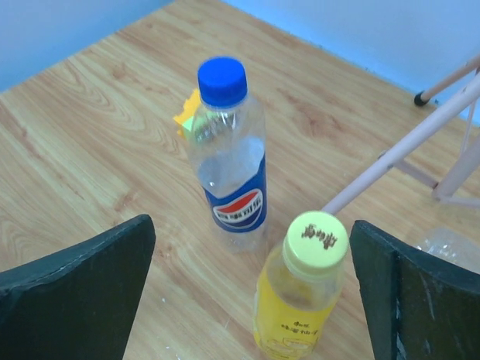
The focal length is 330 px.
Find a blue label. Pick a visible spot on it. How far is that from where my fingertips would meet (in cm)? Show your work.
Where the fingertips would meet: at (251, 224), depth ≈ 14.9 cm
Blue label: at (239, 209), depth ≈ 28.6 cm
Forward = object depth - fingertip depth = 28.6 - 14.9 = 13.7 cm
Right of the fingertips ≈ -1.5 cm
Down from the fingertips ≈ 0.4 cm
Total distance = sqrt(forward^2 + right^2 + down^2) = sqrt(13.7^2 + (-1.5)^2 + 0.4^2) = 13.8 cm
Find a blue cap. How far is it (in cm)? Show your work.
Pixel: (221, 73)
Opposite edges: (218, 56), (226, 107)
Span in the image = sqrt((226 - 218)^2 + (107 - 56)^2) = 52 px
Real span ≈ 3.1 cm
Distance from the camera = focal length * real span / span in the image = 330 * 3.1 / 52 = 19.7 cm
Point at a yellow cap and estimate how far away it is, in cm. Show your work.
Pixel: (317, 241)
Opposite edges: (304, 278), (327, 213)
Span in the image = sqrt((327 - 304)^2 + (278 - 213)^2) = 69 px
Real span ≈ 3.3 cm
Distance from the camera = focal length * real span / span in the image = 330 * 3.3 / 69 = 15.8 cm
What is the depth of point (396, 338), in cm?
9.6
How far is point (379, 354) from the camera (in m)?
0.110
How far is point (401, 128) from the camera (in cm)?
48.8
